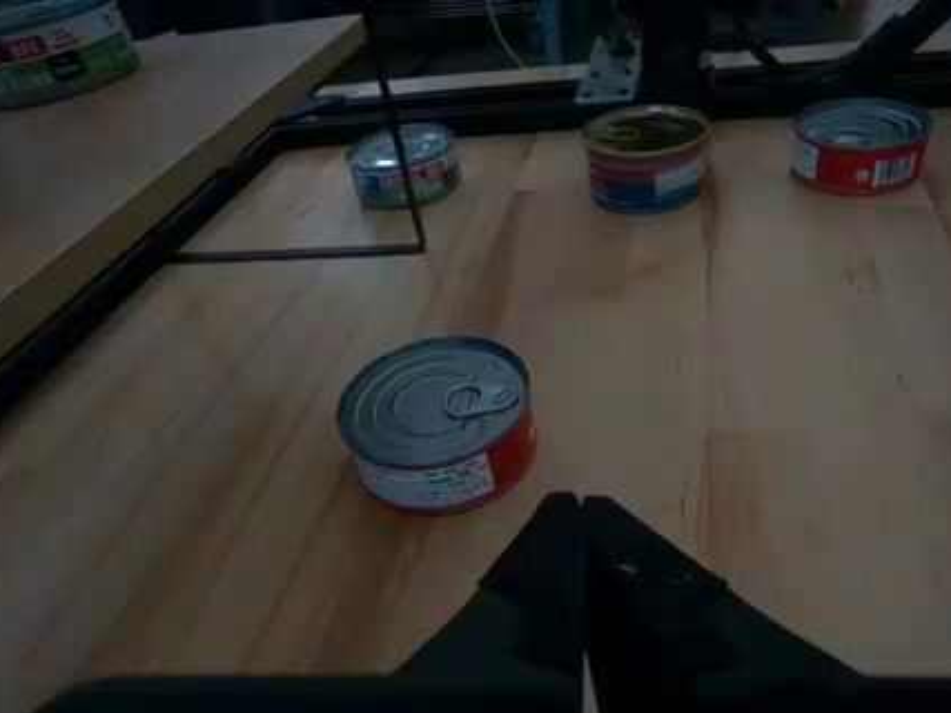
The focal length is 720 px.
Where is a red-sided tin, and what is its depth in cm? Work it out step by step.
Position in the image: (442, 424)
Endpoints: (345, 443), (531, 406)
Size in pixels = sqrt((531 - 345)^2 + (443 - 406)^2) = 190 px
Actual size: about 7.8 cm
Distance = focal length * actual size / size in pixels = 720 * 7.8 / 190 = 29.6 cm
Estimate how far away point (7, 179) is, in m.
0.264
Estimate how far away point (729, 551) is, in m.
0.272
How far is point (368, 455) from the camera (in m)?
0.293
